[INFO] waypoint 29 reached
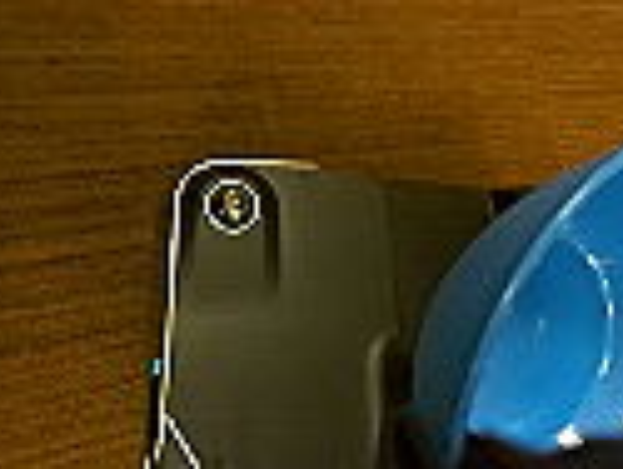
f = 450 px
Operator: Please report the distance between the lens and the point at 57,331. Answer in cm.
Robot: 51.4cm
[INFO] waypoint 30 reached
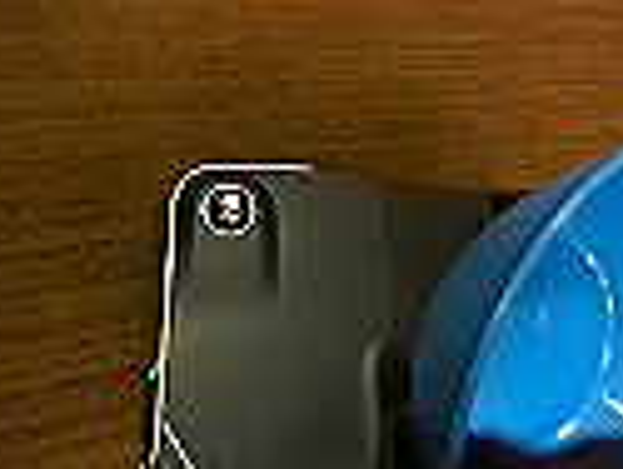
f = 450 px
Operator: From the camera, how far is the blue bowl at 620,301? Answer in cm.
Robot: 17.3cm
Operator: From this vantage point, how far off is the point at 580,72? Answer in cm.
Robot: 91.6cm
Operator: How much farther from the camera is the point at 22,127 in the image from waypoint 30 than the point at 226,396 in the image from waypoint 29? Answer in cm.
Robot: 22.7cm
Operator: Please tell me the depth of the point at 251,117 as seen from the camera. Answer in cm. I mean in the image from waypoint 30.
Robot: 62.0cm
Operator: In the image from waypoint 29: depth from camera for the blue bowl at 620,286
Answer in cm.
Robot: 17.1cm
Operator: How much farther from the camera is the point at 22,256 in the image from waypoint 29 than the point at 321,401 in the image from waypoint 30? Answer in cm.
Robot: 14.8cm
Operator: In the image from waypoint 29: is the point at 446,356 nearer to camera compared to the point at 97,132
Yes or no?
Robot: yes
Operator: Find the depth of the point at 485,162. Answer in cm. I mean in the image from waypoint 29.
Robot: 84.3cm
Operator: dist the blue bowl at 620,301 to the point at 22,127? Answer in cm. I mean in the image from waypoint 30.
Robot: 74.3cm
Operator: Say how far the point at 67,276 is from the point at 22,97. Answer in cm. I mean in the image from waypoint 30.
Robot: 32.2cm
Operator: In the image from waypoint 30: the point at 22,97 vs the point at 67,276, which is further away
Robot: the point at 22,97
